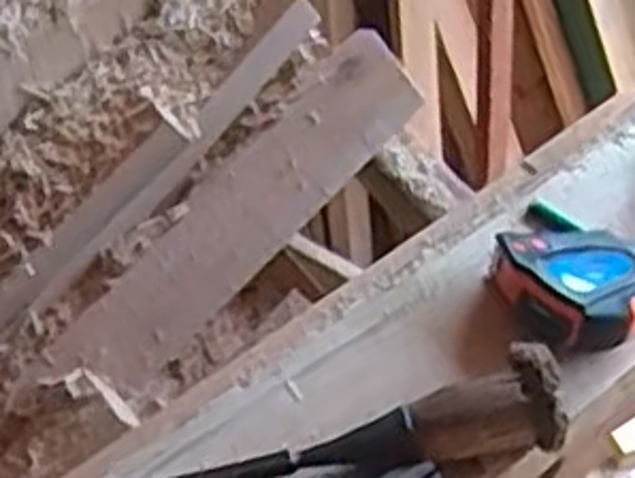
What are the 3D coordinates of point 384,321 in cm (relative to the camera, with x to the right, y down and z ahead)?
(4.0, 4.9, 74.8)

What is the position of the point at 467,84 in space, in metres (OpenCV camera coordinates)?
(0.152, -0.156, 1.266)

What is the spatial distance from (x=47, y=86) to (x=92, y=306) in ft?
0.53

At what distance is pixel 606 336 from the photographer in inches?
28.30

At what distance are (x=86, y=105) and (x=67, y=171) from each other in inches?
2.00

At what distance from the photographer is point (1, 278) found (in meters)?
0.88

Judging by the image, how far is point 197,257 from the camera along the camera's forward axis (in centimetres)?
91.2

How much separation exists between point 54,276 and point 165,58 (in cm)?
17.9

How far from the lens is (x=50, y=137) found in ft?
2.91

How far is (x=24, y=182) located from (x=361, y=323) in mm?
285

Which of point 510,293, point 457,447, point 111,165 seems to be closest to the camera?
point 457,447

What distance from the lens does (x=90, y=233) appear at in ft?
2.93

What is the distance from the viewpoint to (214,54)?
92.0cm

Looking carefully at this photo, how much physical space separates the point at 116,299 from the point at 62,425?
0.10 m

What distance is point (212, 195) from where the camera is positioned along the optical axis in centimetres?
91.8

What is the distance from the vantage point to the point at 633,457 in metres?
1.45

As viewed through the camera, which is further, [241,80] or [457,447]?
[241,80]

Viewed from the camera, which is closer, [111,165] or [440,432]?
[440,432]

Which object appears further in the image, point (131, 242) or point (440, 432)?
point (131, 242)

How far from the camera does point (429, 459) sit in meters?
0.67

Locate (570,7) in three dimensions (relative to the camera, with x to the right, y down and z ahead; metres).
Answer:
(0.276, -0.253, 1.367)

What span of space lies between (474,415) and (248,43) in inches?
14.44

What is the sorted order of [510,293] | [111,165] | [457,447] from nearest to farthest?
[457,447]
[510,293]
[111,165]
